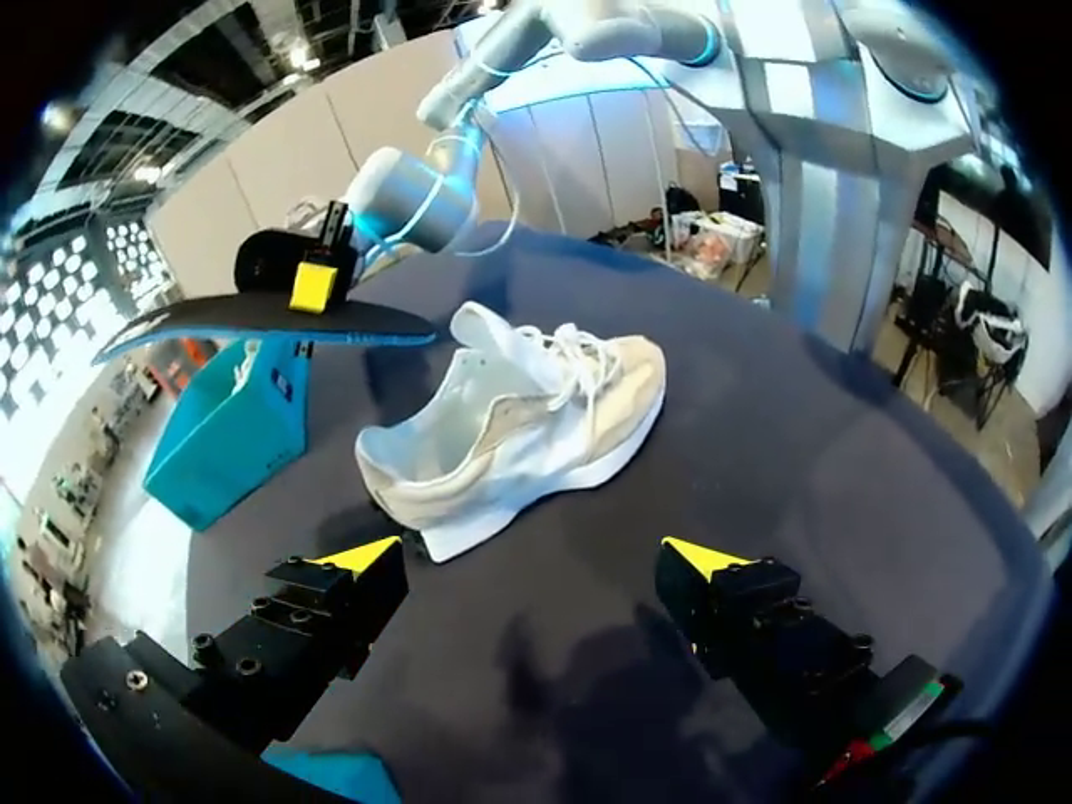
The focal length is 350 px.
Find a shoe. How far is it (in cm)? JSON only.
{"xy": [538, 414], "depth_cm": 24.2}
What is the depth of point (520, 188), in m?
1.944
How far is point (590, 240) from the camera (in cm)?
248.0
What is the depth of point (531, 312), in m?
0.528
